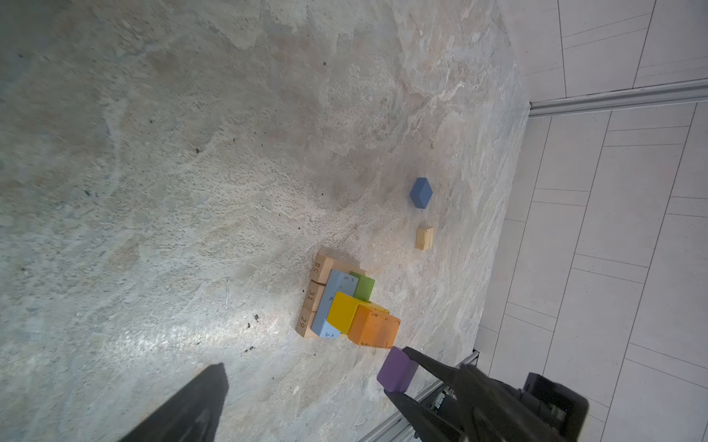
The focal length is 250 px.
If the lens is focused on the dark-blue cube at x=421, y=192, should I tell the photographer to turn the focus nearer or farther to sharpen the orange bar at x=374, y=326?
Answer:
nearer
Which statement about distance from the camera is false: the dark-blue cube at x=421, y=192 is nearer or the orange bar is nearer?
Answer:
the dark-blue cube is nearer
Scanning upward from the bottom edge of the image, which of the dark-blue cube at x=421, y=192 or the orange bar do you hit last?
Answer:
the dark-blue cube
